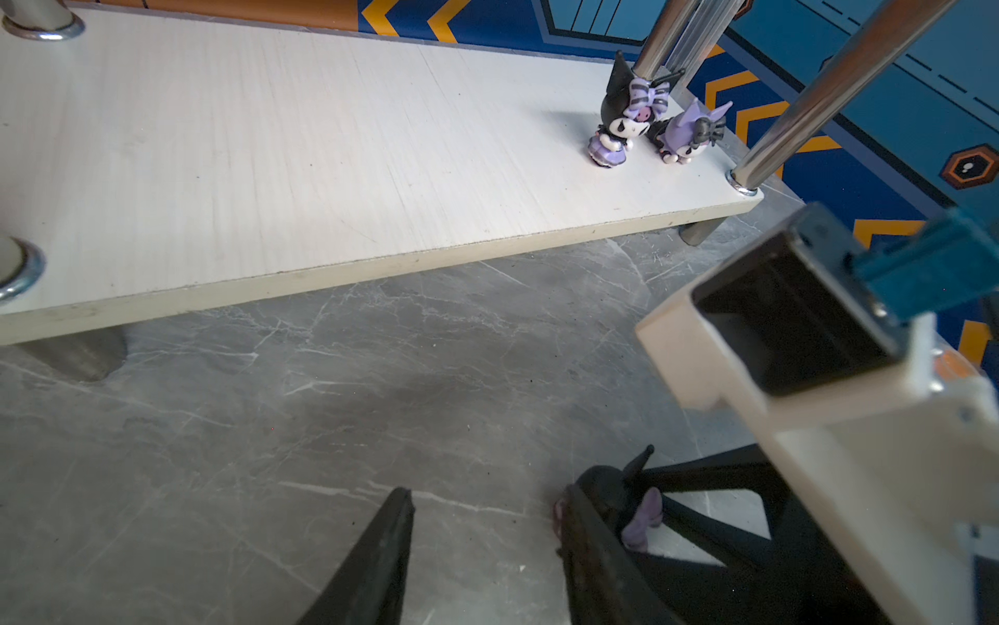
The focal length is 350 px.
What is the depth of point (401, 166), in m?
0.207
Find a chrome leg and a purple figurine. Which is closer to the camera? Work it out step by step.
Chrome leg: pixel (85, 357), depth ≈ 15.7 cm
Purple figurine: pixel (681, 135), depth ≈ 27.6 cm
Depths: 15.7 < 27.6
Closer to the camera: chrome leg
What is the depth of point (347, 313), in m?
0.221
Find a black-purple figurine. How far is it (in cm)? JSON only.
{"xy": [632, 107], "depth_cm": 22.2}
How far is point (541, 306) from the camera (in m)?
0.267
